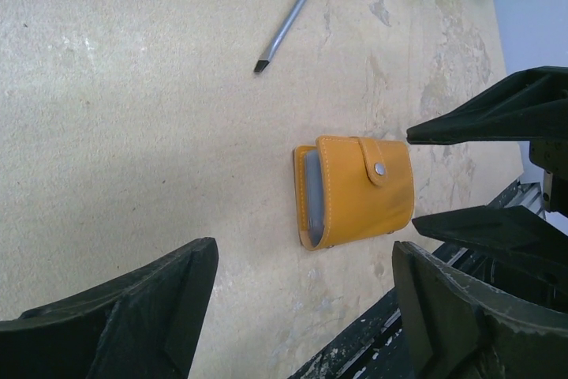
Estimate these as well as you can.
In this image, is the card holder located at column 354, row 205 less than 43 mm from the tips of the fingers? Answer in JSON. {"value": false}
